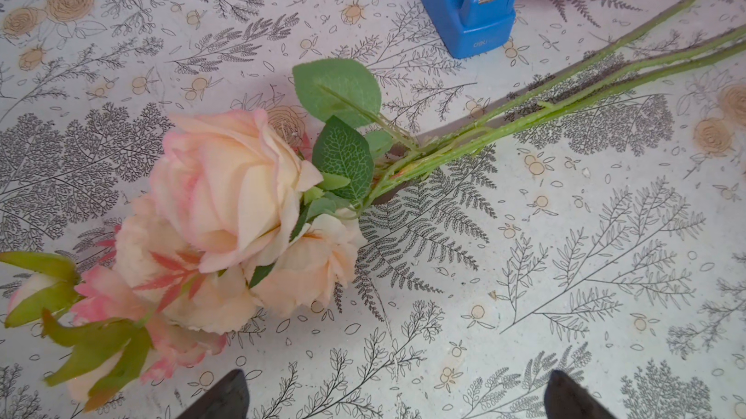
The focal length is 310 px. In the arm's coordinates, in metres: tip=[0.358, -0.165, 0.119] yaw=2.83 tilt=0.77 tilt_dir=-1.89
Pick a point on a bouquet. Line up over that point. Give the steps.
Bouquet: pixel (241, 235)
Going straight down, the gripper lands at: (401, 345)
Offset right in the picture ≈ -0.061 m
Offset up in the picture ≈ 0.046 m
Picture right, in the arm's axes = (cos(yaw), sin(yaw)) = (cos(2.83), sin(2.83)) = (-0.952, 0.307)
Picture up, in the arm's axes = (-sin(yaw), cos(yaw)) = (-0.307, -0.952)
Move = offset right · picture right + offset up · picture up = -0.061 · (-0.952, 0.307) + 0.046 · (-0.307, -0.952) = (0.044, -0.063) m
Goal = tip + move = (0.358, -0.165) + (0.044, -0.063) = (0.402, -0.228) m
Length of the move = √(0.044² + (-0.063)²) = 0.077 m
Already lined up (within 0.02 m)? 0.077 ≥ 0.02, so no
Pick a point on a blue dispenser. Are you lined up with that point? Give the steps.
Blue dispenser: pixel (471, 15)
Going straight down, the gripper lands at: (401, 345)
Offset right in the picture ≈ 0.050 m
Offset up in the picture ≈ 0.203 m
Picture right, in the arm's axes = (cos(yaw), sin(yaw)) = (cos(2.83), sin(2.83)) = (-0.952, 0.307)
Picture up, in the arm's axes = (-sin(yaw), cos(yaw)) = (-0.307, -0.952)
Move = offset right · picture right + offset up · picture up = 0.050 · (-0.952, 0.307) + 0.203 · (-0.307, -0.952) = (-0.110, -0.178) m
Goal = tip + move = (0.358, -0.165) + (-0.110, -0.178) = (0.248, -0.343) m
Length of the move = √((-0.110)² + (-0.178)²) = 0.209 m
Lined up (within 0.02 m)? 0.209 ≥ 0.02, so no
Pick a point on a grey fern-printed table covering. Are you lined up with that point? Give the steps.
Grey fern-printed table covering: pixel (634, 249)
Going straight down, the gripper lands at: (401, 345)
Offset right in the picture ≈ 0.158 m
Offset up in the picture ≈ 0.055 m
Picture right, in the arm's axes = (cos(yaw), sin(yaw)) = (cos(2.83), sin(2.83)) = (-0.952, 0.307)
Picture up, in the arm's axes = (-sin(yaw), cos(yaw)) = (-0.307, -0.952)
Move = offset right · picture right + offset up · picture up = 0.158 · (-0.952, 0.307) + 0.055 · (-0.307, -0.952) = (-0.167, -0.004) m
Goal = tip + move = (0.358, -0.165) + (-0.167, -0.004) = (0.191, -0.169) m
Length of the move = √((-0.167)² + (-0.004)²) = 0.167 m
Lined up (within 0.02 m)? 0.167 ≥ 0.02, so no
